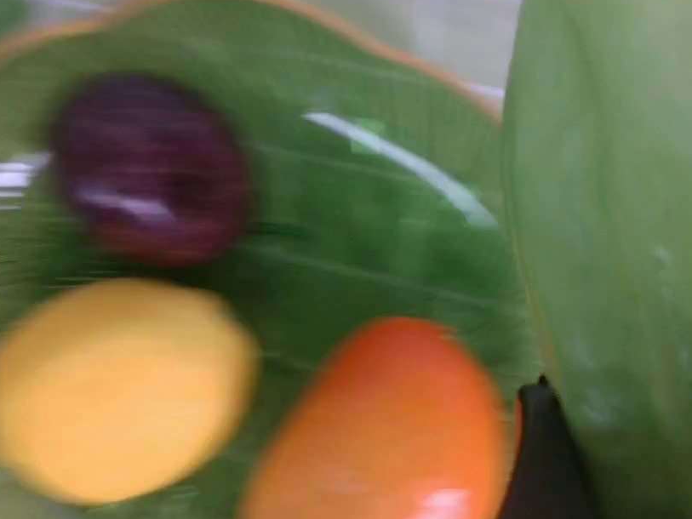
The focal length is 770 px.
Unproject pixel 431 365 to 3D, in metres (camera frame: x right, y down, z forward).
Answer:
(0.027, 0.033, 0.240)

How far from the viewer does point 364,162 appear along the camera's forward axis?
0.915 feet

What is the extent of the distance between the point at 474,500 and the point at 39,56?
0.20 metres

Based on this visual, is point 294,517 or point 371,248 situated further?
point 371,248

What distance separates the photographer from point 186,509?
11.02 inches

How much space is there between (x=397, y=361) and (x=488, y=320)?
51 millimetres

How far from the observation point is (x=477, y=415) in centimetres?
23.1

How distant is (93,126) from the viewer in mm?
255

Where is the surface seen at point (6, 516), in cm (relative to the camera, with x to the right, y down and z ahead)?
(-11.8, 9.0, 28.5)

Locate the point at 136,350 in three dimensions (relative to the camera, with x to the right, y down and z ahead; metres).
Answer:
(-0.063, 0.028, 0.241)

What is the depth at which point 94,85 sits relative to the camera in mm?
264

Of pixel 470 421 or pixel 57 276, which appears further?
pixel 57 276

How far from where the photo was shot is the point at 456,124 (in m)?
0.27

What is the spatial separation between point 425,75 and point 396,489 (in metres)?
0.14

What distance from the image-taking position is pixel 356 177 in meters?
0.28

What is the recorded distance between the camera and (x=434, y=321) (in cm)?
27.8

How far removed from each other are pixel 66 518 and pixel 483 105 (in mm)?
205

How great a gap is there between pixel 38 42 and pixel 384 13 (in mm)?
116

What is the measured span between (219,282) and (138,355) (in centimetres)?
5.1

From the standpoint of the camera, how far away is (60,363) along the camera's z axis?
242mm

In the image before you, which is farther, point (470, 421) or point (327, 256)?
point (327, 256)
